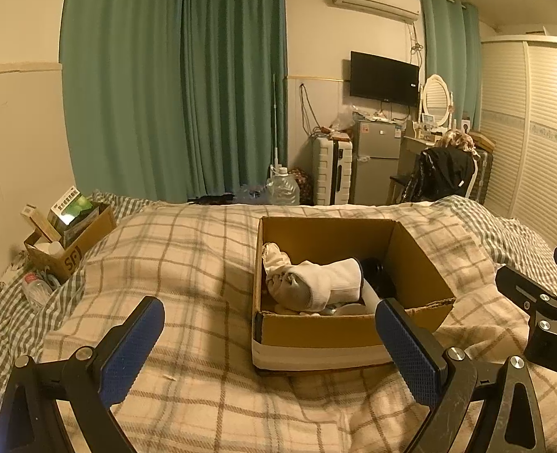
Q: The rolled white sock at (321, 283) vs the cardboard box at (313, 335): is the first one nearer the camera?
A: nope
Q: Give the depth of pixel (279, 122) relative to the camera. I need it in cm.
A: Depth: 220.7 cm.
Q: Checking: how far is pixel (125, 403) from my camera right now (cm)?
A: 16.0 cm.
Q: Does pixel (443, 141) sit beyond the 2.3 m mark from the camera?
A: nope
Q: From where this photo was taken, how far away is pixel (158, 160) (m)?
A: Around 1.537 m.
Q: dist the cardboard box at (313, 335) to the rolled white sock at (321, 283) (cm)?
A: Roughly 7.4 cm.
